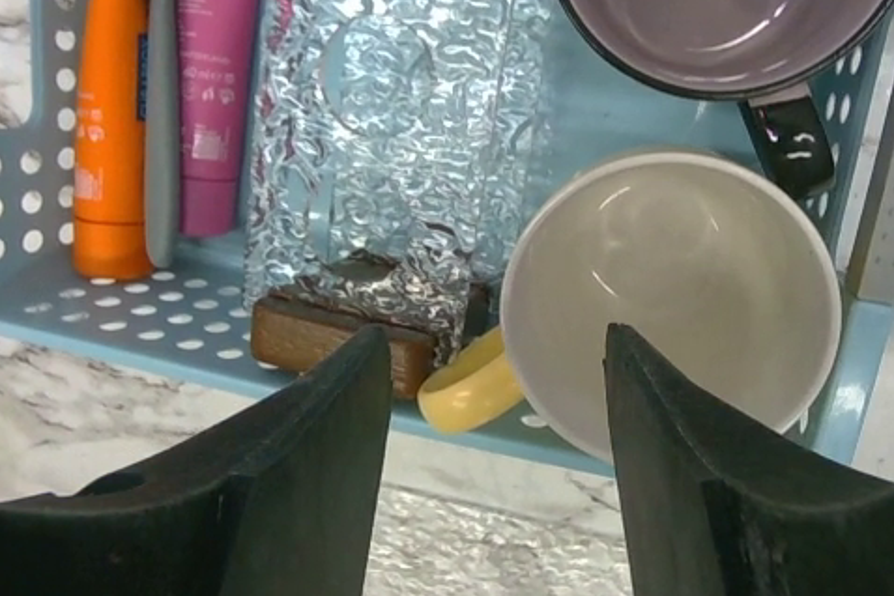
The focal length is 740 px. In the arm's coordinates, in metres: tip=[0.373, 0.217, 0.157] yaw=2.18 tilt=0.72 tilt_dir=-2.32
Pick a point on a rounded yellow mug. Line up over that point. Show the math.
Rounded yellow mug: pixel (472, 391)
Going straight down, the gripper lands at: (529, 300)
Offset right in the image ≈ -0.017 m
Offset up in the image ≈ -0.027 m
Image right, in the arm's axes = (cos(yaw), sin(yaw)) = (cos(2.18), sin(2.18)) = (-0.572, 0.820)
Image up, in the arm's axes = (-sin(yaw), cos(yaw)) = (-0.820, -0.572)
Move = offset right × image right + offset up × image up = -0.017 × (-0.572, 0.820) + (-0.027) × (-0.820, -0.572) = (0.032, 0.002) m
Target = tip + move = (0.373, 0.217) + (0.032, 0.002) = (0.405, 0.219) m
Distance to move = √(0.032² + 0.002²) = 0.032 m
Lined up already (within 0.02 m)? 0.032 ≥ 0.02, so no
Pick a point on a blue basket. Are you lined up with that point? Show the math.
Blue basket: pixel (6, 279)
Going straight down, the gripper lands at: (529, 300)
Offset right in the image ≈ -0.197 m
Offset up in the image ≈ -0.008 m, after correcting for the viewing angle (in raw pixels, the point is above the landing spot)
Image right, in the arm's axes = (cos(yaw), sin(yaw)) = (cos(2.18), sin(2.18)) = (-0.572, 0.820)
Image up, in the arm's axes = (-sin(yaw), cos(yaw)) = (-0.820, -0.572)
Move = offset right × image right + offset up × image up = -0.197 × (-0.572, 0.820) + (-0.008) × (-0.820, -0.572) = (0.119, -0.157) m
Target = tip + move = (0.373, 0.217) + (0.119, -0.157) = (0.492, 0.060) m
Distance to move = √(0.119² + (-0.157)²) = 0.197 m
Lined up (within 0.02 m)? 0.197 ≥ 0.02, so no
